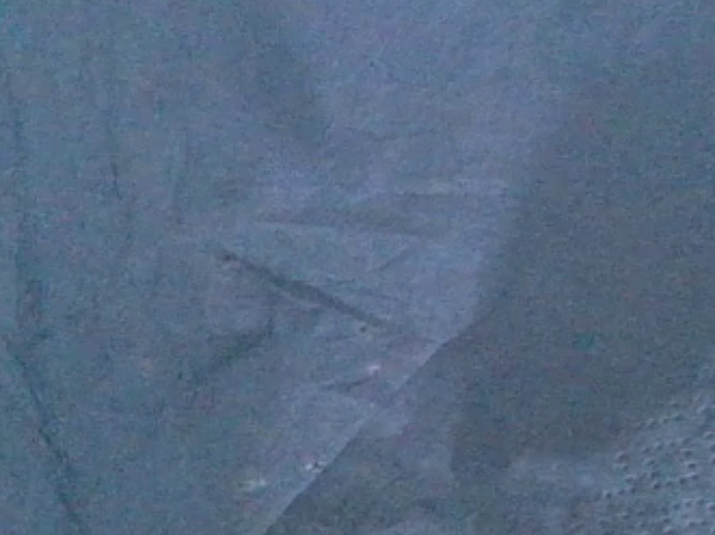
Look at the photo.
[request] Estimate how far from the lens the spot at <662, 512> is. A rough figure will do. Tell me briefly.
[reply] 4 inches from the camera.
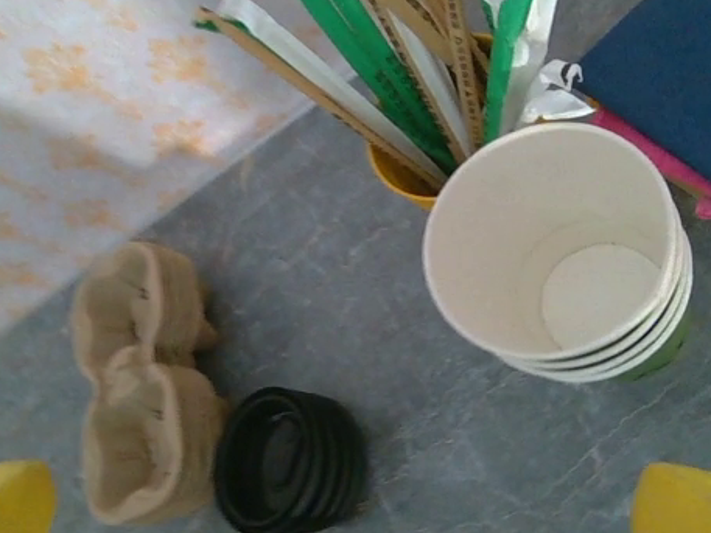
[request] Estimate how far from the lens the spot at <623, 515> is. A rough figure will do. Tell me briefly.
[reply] 13 inches from the camera.
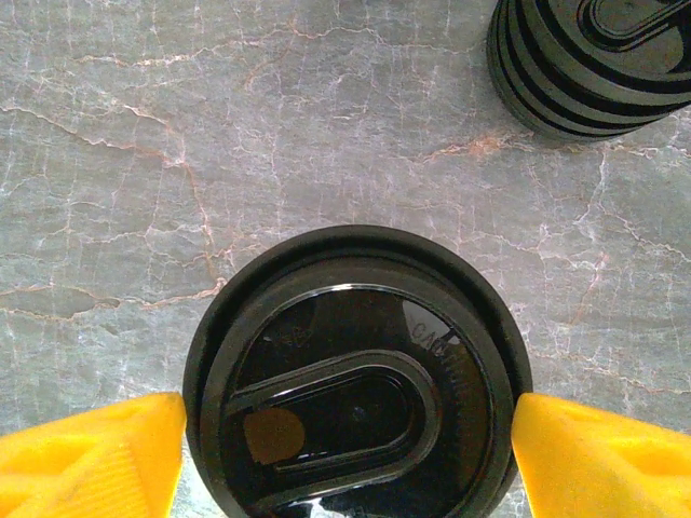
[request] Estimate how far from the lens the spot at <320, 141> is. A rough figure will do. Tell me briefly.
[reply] 8 inches from the camera.
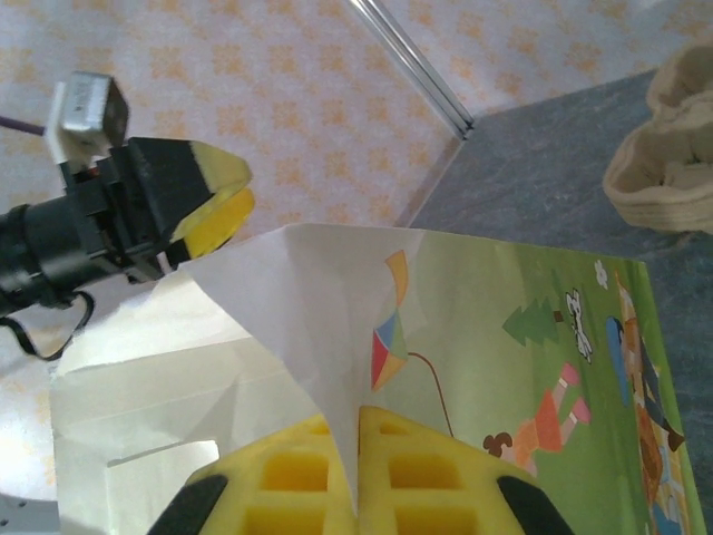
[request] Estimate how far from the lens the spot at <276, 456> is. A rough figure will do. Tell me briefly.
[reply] 3 inches from the camera.
